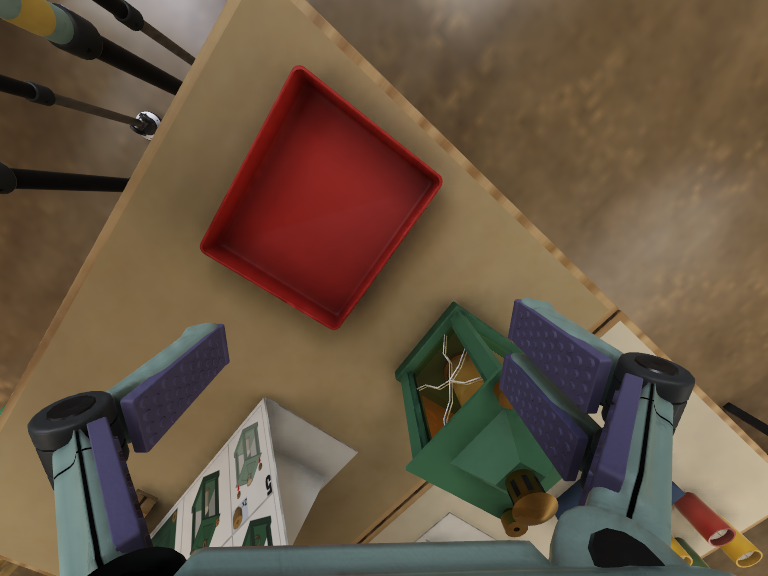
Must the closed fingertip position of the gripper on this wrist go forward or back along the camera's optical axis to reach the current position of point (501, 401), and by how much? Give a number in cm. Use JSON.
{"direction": "forward", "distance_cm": 13.4}

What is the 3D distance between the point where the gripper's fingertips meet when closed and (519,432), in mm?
236

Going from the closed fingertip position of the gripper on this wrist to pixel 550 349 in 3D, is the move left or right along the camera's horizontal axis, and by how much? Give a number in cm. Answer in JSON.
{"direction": "right", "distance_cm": 6.2}

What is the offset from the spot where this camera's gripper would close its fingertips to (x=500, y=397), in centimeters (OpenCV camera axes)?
(10.9, 7.3, 13.2)

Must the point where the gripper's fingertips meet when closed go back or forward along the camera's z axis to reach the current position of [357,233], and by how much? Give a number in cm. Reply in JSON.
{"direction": "forward", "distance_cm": 27.2}

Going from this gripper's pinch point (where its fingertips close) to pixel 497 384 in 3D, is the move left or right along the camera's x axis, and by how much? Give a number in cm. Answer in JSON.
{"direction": "right", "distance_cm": 10.9}

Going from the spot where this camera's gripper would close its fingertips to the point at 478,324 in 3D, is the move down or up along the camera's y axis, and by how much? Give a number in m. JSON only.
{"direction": "down", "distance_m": 0.029}

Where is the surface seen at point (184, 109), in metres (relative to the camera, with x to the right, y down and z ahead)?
(-0.238, -0.213, 0.350)

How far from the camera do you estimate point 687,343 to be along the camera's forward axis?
4.849 ft

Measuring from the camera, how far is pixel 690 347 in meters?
1.486

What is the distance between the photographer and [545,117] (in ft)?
3.723

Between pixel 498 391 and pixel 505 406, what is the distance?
0.015m

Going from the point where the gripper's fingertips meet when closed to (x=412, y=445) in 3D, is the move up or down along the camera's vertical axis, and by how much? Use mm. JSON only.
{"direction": "down", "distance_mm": 153}

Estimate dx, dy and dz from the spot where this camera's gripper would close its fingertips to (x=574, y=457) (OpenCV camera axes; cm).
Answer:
(6.4, 2.7, -3.9)

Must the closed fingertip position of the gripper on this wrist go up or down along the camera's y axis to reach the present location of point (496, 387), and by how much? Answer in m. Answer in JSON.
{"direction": "down", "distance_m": 0.066}

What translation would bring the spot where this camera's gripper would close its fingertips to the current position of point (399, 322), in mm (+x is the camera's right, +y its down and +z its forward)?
(30, 28, 320)

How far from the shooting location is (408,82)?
3.547 ft

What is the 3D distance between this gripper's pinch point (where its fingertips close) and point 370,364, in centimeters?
35.5
